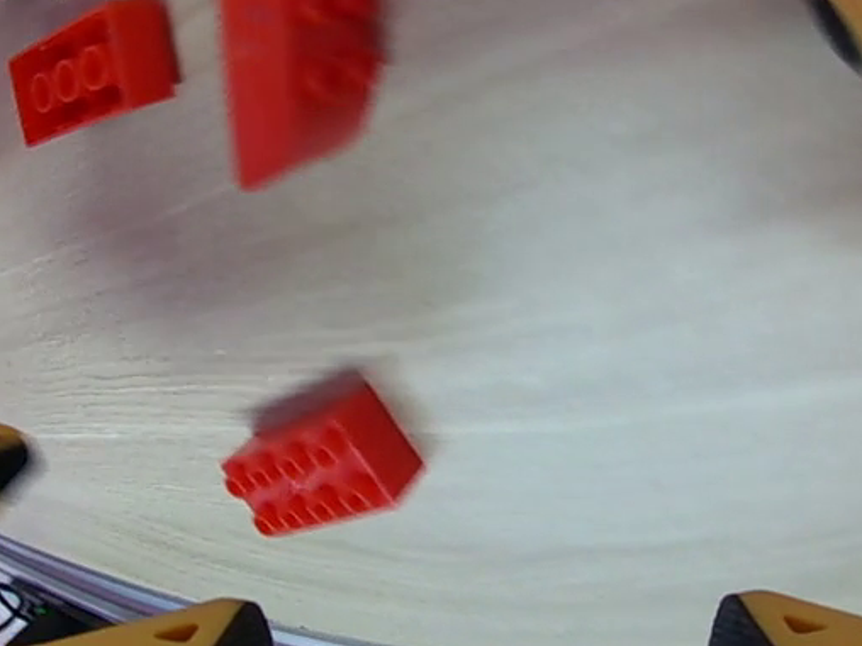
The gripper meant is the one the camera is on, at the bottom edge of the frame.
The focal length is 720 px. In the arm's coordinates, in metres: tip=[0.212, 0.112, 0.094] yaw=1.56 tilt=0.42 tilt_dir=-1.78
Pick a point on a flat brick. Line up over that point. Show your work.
Flat brick: pixel (321, 455)
Where the gripper would land: (643, 359)
Error right in the image ~ -0.083 m
Error up in the image ~ -0.038 m
Image right, in the arm's axes = (cos(yaw), sin(yaw)) = (cos(1.56), sin(1.56)) = (0.011, 1.000)
Image up, in the arm's axes = (-sin(yaw), cos(yaw)) = (-1.000, 0.011)
Move = error right * image right + error up * image up = -0.083 * (0.011, 1.000) + (-0.038) * (-1.000, 0.011) = (0.037, -0.083) m
Goal = tip + move = (0.212, 0.112) + (0.037, -0.083) = (0.249, 0.029) m
Length of the move = sqrt(0.037**2 + (-0.083)**2) = 0.091 m
Lined up before the move (within 0.02 m)? 0.091 >= 0.02, so no
